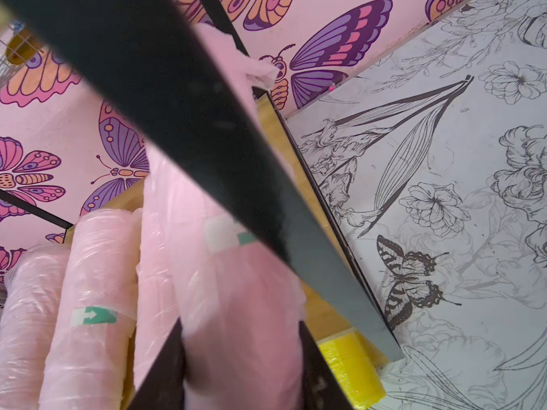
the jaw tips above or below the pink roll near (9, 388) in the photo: Above.
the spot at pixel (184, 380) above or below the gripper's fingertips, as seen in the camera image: Below.
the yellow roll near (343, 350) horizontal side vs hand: Right.
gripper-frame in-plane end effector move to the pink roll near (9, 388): 156 mm left / 115 mm down.
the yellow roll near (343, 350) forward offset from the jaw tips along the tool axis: 88 mm.
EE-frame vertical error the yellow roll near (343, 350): 145 mm down.
